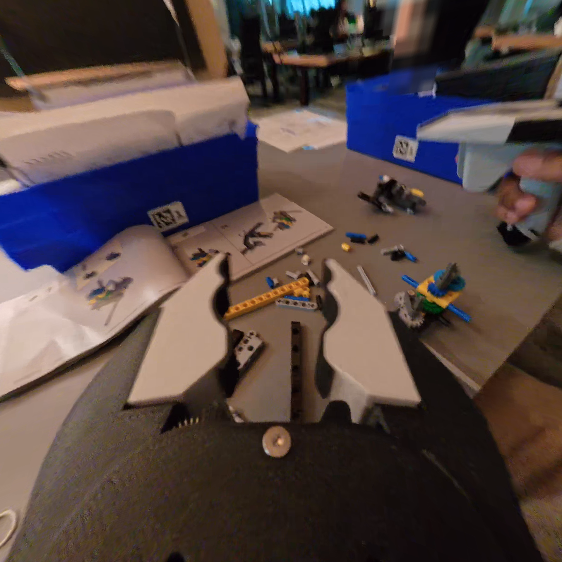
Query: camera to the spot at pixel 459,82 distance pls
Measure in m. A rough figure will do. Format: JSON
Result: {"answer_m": 0.34}
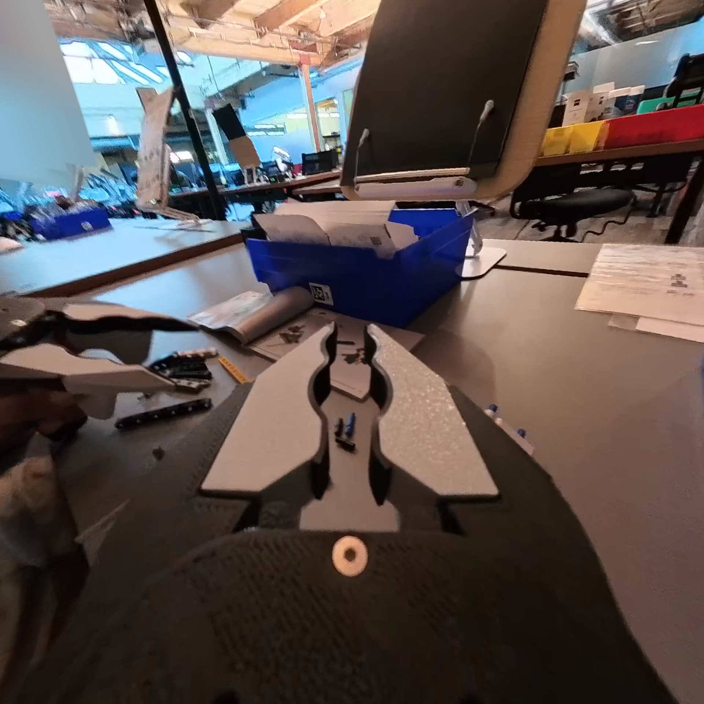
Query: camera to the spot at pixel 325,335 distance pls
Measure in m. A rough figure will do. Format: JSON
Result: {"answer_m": 0.12}
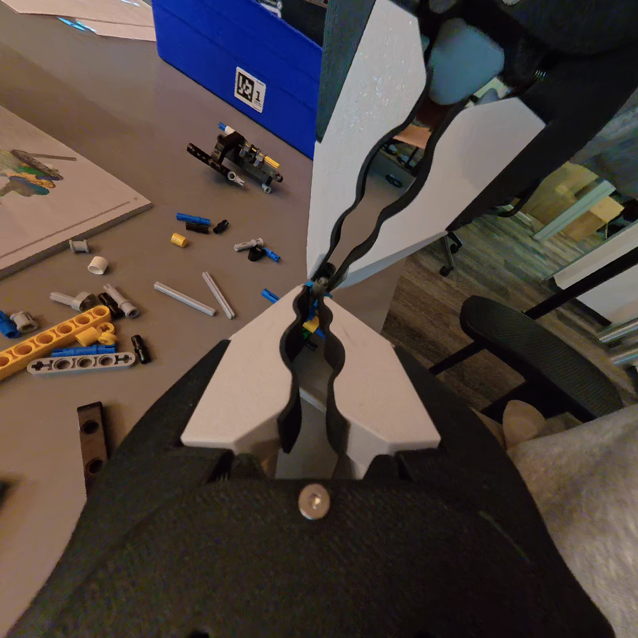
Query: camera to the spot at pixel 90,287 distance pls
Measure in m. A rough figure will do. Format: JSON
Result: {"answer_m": 0.15}
